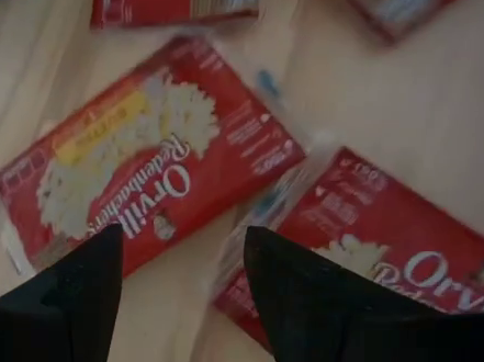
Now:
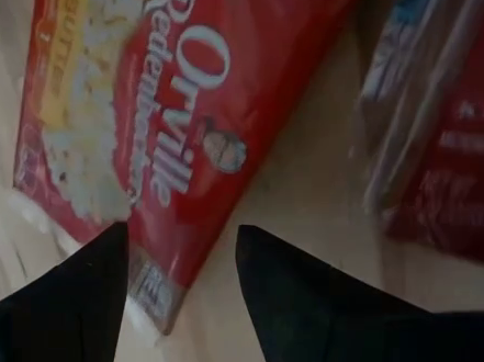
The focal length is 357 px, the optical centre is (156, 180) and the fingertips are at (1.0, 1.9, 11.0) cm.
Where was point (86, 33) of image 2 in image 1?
[120, 131]
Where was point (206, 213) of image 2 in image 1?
[135, 256]
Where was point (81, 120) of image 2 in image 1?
[86, 169]
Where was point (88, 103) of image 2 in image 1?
[97, 164]
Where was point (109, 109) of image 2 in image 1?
[109, 174]
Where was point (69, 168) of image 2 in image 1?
[56, 191]
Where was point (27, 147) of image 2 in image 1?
[29, 162]
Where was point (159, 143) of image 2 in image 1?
[130, 207]
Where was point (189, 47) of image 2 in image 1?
[172, 173]
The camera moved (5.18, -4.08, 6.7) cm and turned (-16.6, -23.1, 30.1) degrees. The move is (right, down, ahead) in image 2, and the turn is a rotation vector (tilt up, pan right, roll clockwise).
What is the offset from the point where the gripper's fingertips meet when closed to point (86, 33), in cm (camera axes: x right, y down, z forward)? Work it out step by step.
Same point in image 1: (120, 131)
Lens distortion: small
Corrected for the turn = (120, 131) rotated by (16.6, 23.1, -30.1) degrees = (212, 7)
Shift in x = 212 - 86 = 126 px
Pixels from centre = 212 - 156 = 56 px
Depth = (focal length · move right - pixels from centre · move ahead) / shift = (357 · 5.18 - 56 · 6.7) / 126 = (1849.26 - 375.2) / 126 = 1474.06 / 126 = 11.7 cm
Right of the camera = (x - centre x) · depth / focal length = (86 - 156) · 11.7 / 357 = -2.3 cm
Down from the camera = (y - centre y) · depth / focal length = (33 - 180) · 11.7 / 357 = -4.8 cm
Offset = (right, down, depth) - fingertips = (-2.3, -4.8, 11.7) - (1.0, 1.9, 11.0) = (-3.3, -6.7, 0.7) cm
Would the fingertips close on that exact spot? no
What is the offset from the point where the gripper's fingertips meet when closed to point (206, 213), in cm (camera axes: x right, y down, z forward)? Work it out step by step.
Same point in image 1: (135, 256)
Lens distortion: small
Corrected for the turn = (135, 256) rotated by (16.6, 23.1, -30.1) degrees = (294, 117)
Shift in y = 117 - 213 = -96 px
Pixels from centre = 117 - 180 = -63 px
Depth = (focal length · move down - pixels from centre · move ahead) / shift = (357 · (-4.08) - (-63) · 6.7) / (-96) = (-1456.56 - (-422.1)) / (-96) = -1034.46 / (-96) = 10.8 cm
Right of the camera = (x - centre x) · depth / focal length = (206 - 156) · 10.8 / 357 = 1.5 cm
Down from the camera = (y - centre y) · depth / focal length = (213 - 180) · 10.8 / 357 = 1.0 cm
Offset = (right, down, depth) - fingertips = (1.5, 1.0, 10.8) - (1.0, 1.9, 11.0) = (0.5, -0.9, -0.2) cm
Would the fingertips close on that exact spot? yes
